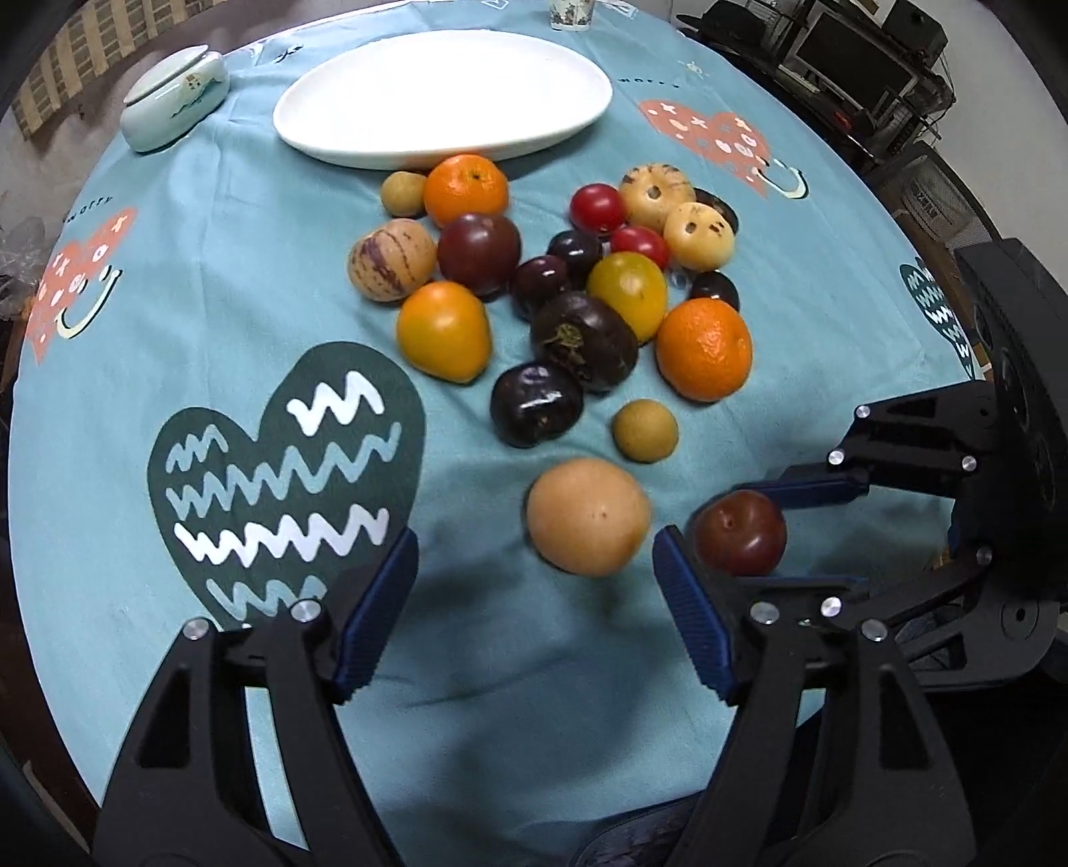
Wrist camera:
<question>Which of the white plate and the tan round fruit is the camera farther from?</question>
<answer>white plate</answer>
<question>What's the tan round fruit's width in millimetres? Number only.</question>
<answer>44</answer>
